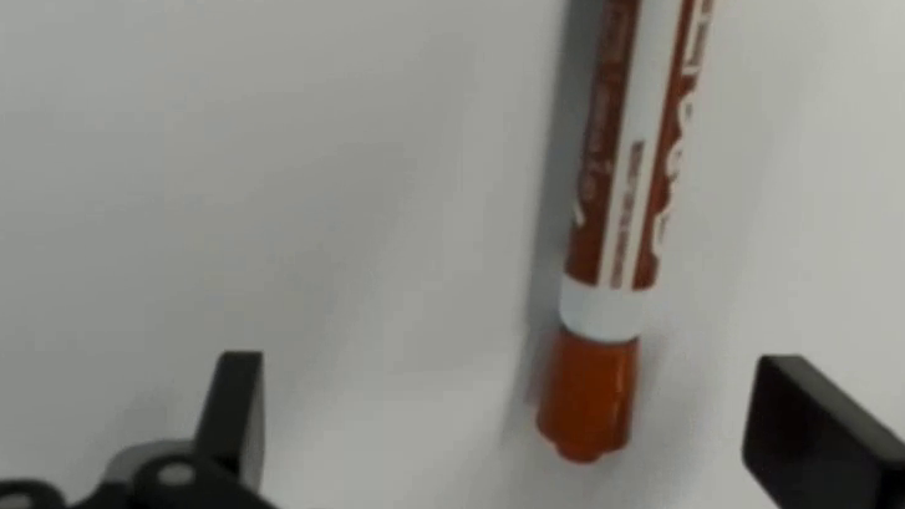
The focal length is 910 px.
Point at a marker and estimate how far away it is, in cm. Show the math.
Position in the image: (639, 108)
Opposite edges: (582, 137), (681, 151)
Size in the image = sqrt((681 - 582)^2 + (151 - 137)^2) = 100 px
Physical size ≈ 1.7 cm
Depth = focal length * physical size / size in the image = 910 * 1.7 / 100 = 15.5 cm
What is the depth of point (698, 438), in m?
0.190
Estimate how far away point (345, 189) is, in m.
0.178
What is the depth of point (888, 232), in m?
0.172
